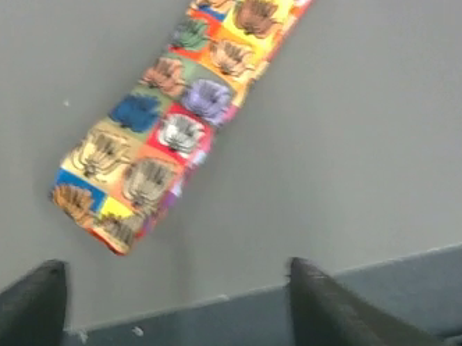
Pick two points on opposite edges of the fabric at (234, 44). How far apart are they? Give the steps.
Real size ≈ 3.9 cm
Edges: (187, 11), (266, 67)
Size in pixels = √((266 - 187)² + (67 - 11)²) = 97 px
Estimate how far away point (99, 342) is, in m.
0.223
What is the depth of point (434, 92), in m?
0.220
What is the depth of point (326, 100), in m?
0.222
